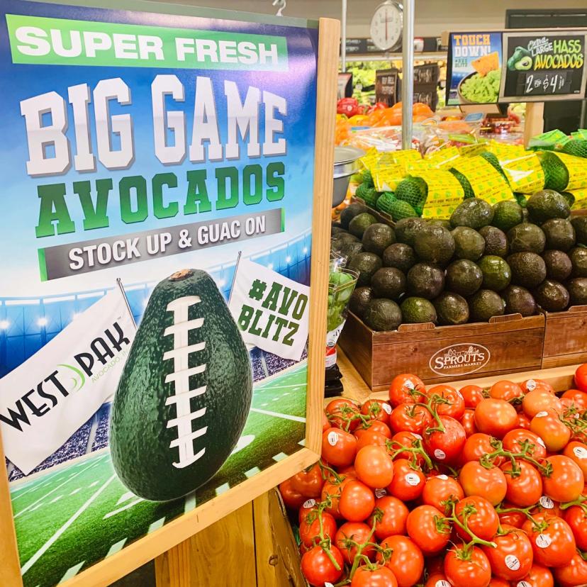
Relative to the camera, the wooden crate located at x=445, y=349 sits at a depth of 1.79 m.
